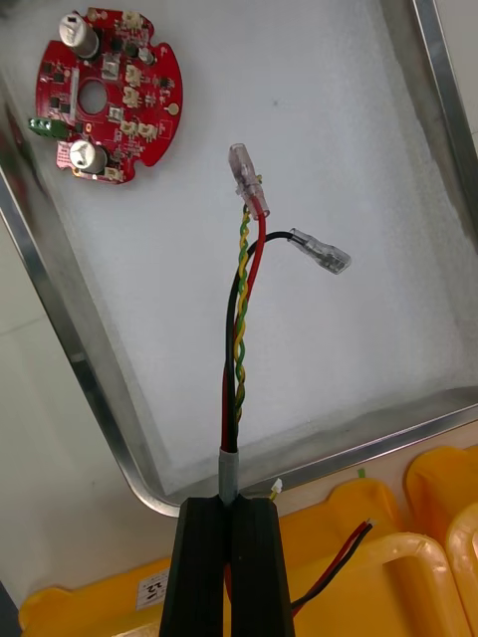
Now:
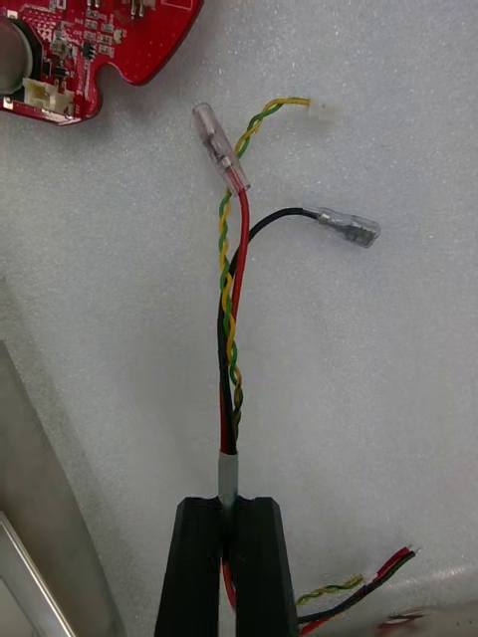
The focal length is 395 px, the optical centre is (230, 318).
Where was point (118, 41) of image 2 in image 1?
[141, 151]
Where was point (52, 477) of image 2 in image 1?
[110, 360]
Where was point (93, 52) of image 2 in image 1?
[131, 155]
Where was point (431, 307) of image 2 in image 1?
[295, 257]
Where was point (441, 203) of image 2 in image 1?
[291, 207]
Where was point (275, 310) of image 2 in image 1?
[218, 263]
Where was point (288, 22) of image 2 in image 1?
[212, 136]
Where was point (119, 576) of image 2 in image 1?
[146, 426]
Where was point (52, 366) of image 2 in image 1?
[110, 300]
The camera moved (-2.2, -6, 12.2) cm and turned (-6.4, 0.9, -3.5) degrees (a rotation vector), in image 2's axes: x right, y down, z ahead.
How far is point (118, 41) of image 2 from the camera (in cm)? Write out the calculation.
In image 1: (141, 151)
Lens distortion: small
Corrected for the turn = (141, 151) rotated by (6.4, -0.9, 3.5) degrees = (142, 90)
Parallax in y = 90 − 41 = 49 px
Pixels from centre = 90 − 318 = -228 px
Depth = (focal length × move down − pixels from centre × move ahead) ÷ parallax = (395 × (-6) − (-228) × 12.2) ÷ 49 = (-2370 − (-2781.6)) ÷ 49 = 411.6 ÷ 49 = 8.4 cm
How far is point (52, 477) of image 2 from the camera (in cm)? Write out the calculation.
In image 1: (110, 360)
Lens distortion: small
Corrected for the turn = (110, 360) rotated by (6.4, -0.9, 3.5) degrees = (103, 308)
Parallax in y = 308 − 477 = -169 px
Pixels from centre = 308 − 318 = -10 px
Depth = (focal length × move down − pixels from centre × move ahead) ÷ parallax = (395 × (-6) − (-10) × 12.2) ÷ (-169) = (-2370 − (-122)) ÷ (-169) = -2248 ÷ (-169) = 13.3 cm
